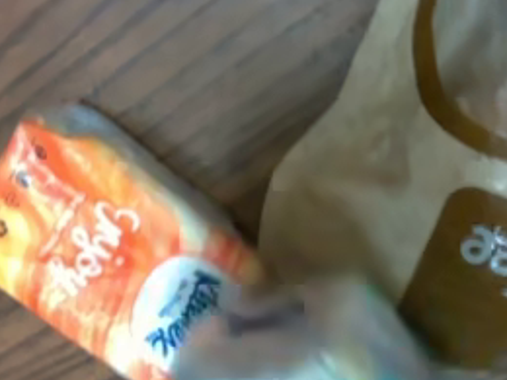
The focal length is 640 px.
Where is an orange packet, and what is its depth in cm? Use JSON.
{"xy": [90, 232], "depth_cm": 16.6}
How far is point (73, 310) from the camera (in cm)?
17.2
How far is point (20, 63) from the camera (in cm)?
18.0
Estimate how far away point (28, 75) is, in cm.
18.1
